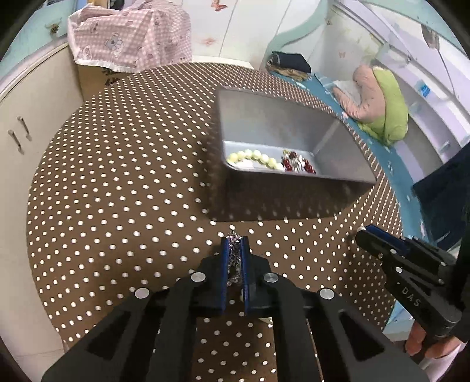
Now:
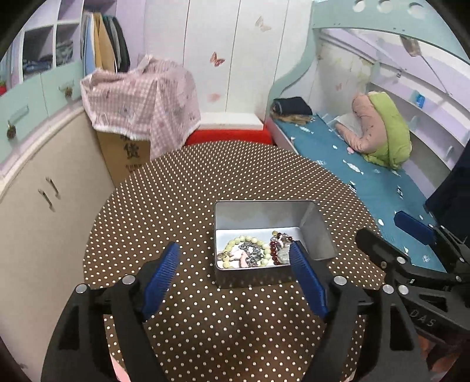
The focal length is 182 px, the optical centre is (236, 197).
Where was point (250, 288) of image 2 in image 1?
[259, 222]
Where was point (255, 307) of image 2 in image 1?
[267, 252]
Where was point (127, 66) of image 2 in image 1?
[120, 5]
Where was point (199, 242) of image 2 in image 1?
[186, 154]
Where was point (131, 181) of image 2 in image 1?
[106, 93]
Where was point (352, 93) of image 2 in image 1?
[356, 64]
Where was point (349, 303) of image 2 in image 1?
on the gripper
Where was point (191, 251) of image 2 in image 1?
[175, 165]
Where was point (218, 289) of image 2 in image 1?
[212, 223]
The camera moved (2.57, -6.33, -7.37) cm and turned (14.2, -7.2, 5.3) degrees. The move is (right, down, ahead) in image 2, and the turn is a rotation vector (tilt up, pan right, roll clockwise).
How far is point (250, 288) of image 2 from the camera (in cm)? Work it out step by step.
Match in image 1: (259, 222)
Lens distortion: too large to triangulate
Depth by eye ~ 22.1 cm
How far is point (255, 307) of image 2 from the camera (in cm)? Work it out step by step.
Match in image 1: (267, 252)
Lens distortion: too large to triangulate
Depth by eye ~ 20.3 cm
